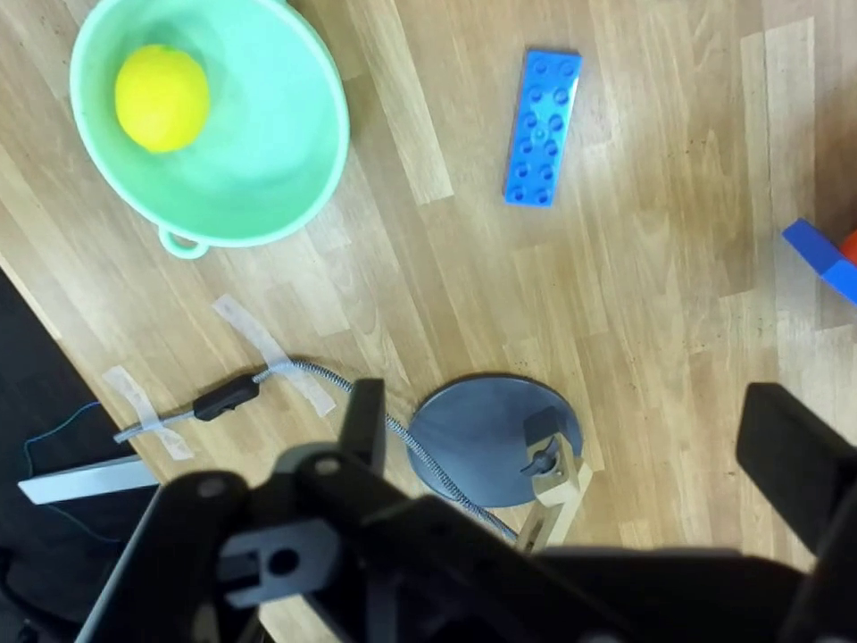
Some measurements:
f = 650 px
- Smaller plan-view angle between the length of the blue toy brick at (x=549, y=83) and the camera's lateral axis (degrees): 84
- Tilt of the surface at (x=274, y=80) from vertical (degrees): 87
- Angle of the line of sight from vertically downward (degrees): 33
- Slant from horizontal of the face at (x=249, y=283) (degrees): 0
